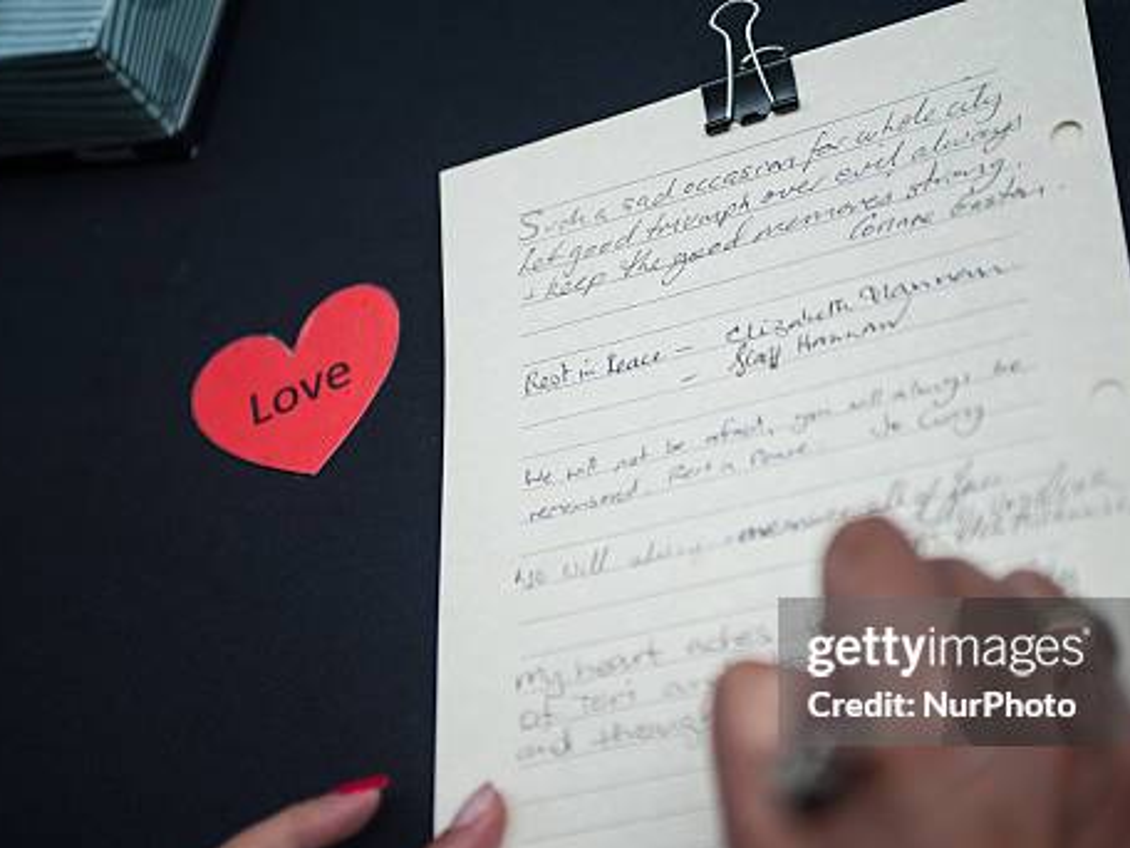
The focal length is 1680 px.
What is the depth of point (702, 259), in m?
0.35
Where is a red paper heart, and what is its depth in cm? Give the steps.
Pixel: (301, 383)
Edge pixels: (211, 440), (397, 316)
Apparent span = sqrt((397 - 211)^2 + (440 - 316)^2) = 224 px
Actual span: about 5.0 cm
Distance = focal length * actual span / apparent span = 1680 * 5.0 / 224 = 37.5 cm
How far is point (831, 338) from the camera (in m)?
0.34
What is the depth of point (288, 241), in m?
0.40
